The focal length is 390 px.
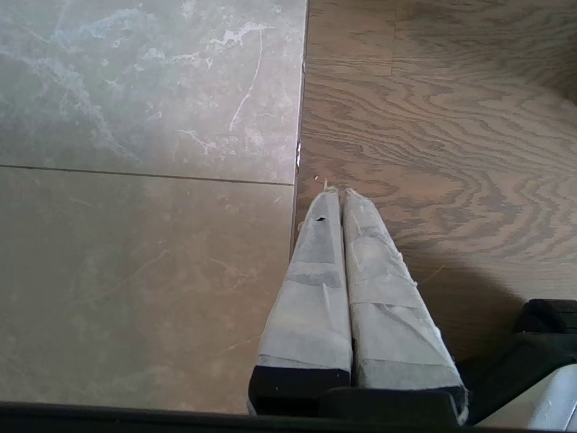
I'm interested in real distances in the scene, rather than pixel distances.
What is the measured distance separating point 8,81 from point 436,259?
2.343ft

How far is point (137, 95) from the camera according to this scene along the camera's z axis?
23.28 inches

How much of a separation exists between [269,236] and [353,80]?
0.872 ft

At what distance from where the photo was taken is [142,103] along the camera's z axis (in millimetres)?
591

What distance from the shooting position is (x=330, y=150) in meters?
0.58

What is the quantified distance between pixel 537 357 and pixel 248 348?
15.28 inches

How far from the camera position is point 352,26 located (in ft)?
1.86

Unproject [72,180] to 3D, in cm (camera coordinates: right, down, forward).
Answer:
(-33.2, -5.5, 60.4)

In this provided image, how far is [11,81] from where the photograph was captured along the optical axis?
1.990 feet

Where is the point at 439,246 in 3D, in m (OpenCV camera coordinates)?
(0.231, 0.046, 0.575)

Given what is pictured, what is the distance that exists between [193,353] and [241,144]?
13.04 inches

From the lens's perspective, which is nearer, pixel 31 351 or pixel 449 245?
pixel 449 245

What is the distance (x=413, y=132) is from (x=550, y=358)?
13.80 inches

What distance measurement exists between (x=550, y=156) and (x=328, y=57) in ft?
1.19

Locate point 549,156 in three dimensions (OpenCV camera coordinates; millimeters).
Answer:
(392, -91, 554)

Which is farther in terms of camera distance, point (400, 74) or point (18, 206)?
point (18, 206)

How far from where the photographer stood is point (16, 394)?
24.85 inches

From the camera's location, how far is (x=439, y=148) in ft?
1.86

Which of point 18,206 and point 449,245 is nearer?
point 449,245

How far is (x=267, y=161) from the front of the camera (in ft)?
1.91

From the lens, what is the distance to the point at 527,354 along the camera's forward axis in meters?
0.36
